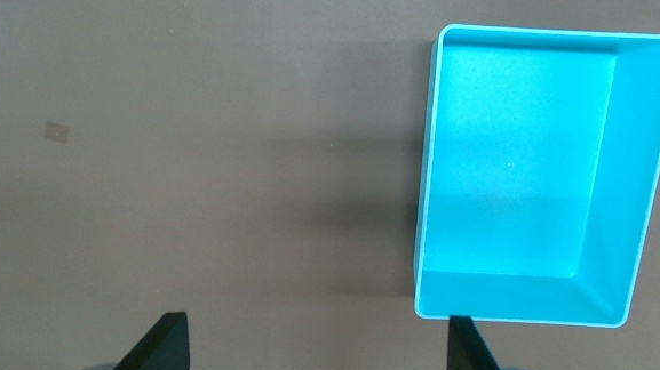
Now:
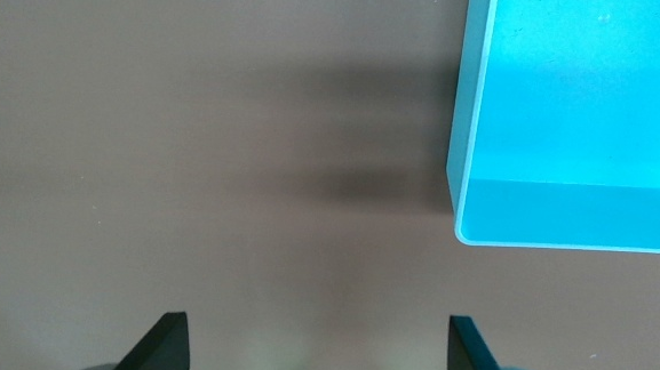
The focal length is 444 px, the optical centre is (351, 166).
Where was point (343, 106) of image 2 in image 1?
[340, 221]
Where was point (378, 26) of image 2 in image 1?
[362, 170]
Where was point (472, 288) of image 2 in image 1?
[437, 354]
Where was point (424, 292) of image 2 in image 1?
[401, 358]
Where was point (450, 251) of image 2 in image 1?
[413, 327]
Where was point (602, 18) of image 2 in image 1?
[508, 165]
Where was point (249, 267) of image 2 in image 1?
[269, 338]
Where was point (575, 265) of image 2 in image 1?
[513, 335]
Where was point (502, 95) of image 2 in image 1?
[448, 213]
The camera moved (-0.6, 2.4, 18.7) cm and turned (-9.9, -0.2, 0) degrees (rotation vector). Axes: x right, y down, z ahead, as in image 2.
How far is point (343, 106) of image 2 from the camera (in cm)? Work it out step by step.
Same point in image 1: (340, 221)
Lens distortion: small
Without the rotation = (340, 221) rotated by (9.9, 0.2, 0) degrees = (342, 144)
Shift in y = 144 − 106 = 38 px
Pixels from centre = 144 − 166 = -22 px
Depth = (focal length × move down − pixels from centre × move ahead) / shift = (444 × 2.4 − (-22) × 18.7) / 38 = (1065.6 − (-411.4)) / 38 = 1477 / 38 = 38.9 cm
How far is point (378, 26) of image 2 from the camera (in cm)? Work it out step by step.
Same point in image 1: (362, 170)
Lens distortion: small
Without the rotation = (362, 170) rotated by (9.9, 0.2, 0) degrees = (364, 93)
Shift in y = 93 − 26 = 67 px
Pixels from centre = 93 − 166 = -73 px
Depth = (focal length × move down − pixels from centre × move ahead) / shift = (444 × 2.4 − (-73) × 18.7) / 67 = (1065.6 − (-1365.1)) / 67 = 2430.7 / 67 = 36.3 cm
